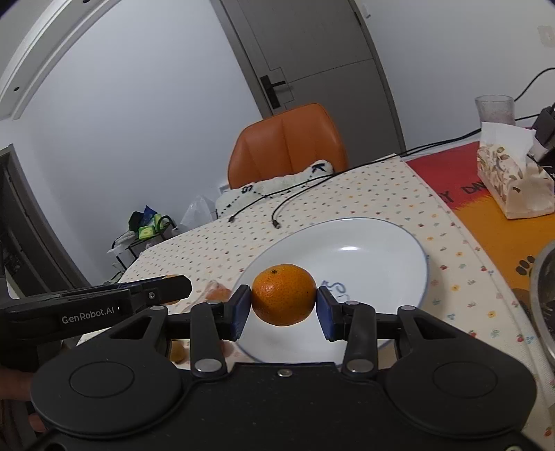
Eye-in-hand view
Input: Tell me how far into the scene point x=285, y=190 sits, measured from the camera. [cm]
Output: About 60.9 centimetres.
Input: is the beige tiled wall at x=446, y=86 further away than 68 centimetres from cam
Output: Not in view.
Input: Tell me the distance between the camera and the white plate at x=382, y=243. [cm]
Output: About 27.8 centimetres.
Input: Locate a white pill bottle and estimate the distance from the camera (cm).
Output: White pill bottle not found.
